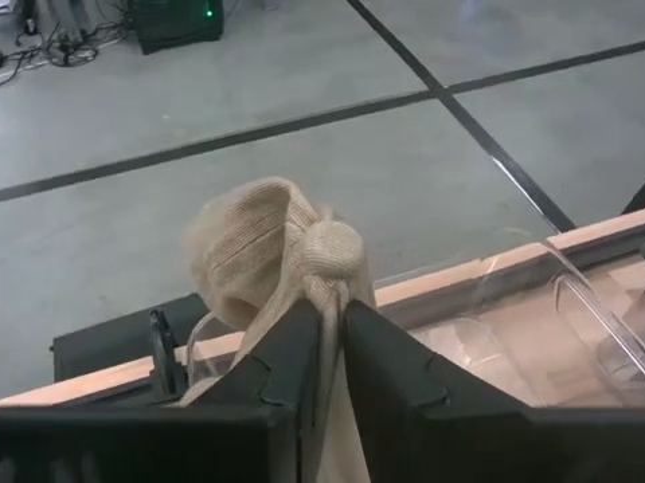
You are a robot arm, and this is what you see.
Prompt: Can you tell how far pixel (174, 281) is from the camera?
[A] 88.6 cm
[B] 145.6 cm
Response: B

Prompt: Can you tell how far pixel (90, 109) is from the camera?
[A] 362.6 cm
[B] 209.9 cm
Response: B

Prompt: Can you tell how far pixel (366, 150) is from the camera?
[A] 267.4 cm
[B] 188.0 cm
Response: B

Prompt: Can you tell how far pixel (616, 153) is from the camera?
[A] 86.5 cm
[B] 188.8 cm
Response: B

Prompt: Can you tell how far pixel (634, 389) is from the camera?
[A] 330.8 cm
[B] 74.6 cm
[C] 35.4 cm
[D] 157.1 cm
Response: C

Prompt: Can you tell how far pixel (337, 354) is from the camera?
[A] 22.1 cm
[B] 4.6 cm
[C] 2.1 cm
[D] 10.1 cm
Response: D

